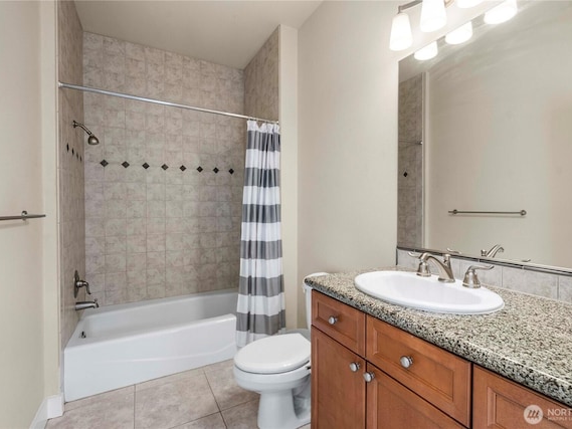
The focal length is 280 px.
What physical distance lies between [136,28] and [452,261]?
9.76 ft

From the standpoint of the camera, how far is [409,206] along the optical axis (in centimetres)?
140

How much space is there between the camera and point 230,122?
121 inches

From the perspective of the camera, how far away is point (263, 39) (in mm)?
2560

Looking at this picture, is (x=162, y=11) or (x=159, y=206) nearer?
(x=162, y=11)

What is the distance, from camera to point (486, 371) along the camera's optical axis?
0.57 metres

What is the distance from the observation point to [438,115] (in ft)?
4.26

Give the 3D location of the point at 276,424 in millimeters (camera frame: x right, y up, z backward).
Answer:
(-45, -1097, -1452)

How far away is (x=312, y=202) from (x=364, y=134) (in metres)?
0.72

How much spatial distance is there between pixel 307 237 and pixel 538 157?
1570mm

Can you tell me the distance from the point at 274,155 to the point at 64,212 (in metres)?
1.47

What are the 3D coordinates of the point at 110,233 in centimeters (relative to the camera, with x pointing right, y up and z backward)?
(-161, -18, -261)

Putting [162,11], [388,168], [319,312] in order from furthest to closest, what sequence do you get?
[162,11], [388,168], [319,312]

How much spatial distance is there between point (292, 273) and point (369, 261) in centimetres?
94

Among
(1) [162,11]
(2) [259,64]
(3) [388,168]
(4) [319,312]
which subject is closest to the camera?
(4) [319,312]

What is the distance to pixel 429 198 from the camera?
1.33 metres

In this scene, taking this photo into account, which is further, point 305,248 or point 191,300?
point 191,300

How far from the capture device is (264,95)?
266 centimetres

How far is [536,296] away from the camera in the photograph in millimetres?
921

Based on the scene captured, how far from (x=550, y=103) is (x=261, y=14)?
2062mm

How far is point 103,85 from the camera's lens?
8.43 feet

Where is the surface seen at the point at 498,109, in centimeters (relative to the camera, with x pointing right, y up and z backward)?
(84, 42, -107)
